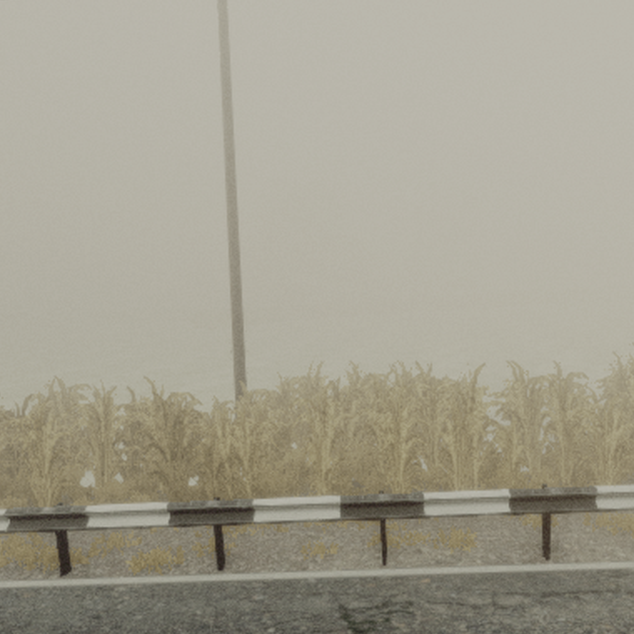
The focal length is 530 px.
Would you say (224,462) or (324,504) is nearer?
(324,504)

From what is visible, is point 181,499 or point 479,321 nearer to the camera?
point 181,499

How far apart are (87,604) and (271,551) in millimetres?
2254

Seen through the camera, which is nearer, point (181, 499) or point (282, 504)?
point (282, 504)

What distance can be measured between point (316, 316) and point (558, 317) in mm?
28538

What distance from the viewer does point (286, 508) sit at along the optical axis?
6.24m

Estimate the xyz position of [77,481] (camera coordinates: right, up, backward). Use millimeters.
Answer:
(-4131, -2905, -9397)

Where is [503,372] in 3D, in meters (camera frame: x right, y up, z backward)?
(7.74, -2.40, -21.52)

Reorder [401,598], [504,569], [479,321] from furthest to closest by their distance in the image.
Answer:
[479,321]
[504,569]
[401,598]

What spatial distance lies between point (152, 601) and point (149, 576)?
677 millimetres

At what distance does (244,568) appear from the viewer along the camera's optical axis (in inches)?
259

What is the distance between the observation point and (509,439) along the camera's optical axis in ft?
25.9

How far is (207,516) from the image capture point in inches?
250

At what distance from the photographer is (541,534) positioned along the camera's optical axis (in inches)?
271

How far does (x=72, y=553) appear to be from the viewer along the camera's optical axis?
7072 mm

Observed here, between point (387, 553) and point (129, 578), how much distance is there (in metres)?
3.17

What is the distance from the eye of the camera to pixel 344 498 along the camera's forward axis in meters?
6.15

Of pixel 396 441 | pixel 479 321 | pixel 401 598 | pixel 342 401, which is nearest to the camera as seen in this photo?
pixel 401 598

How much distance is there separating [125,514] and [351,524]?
3.11 metres
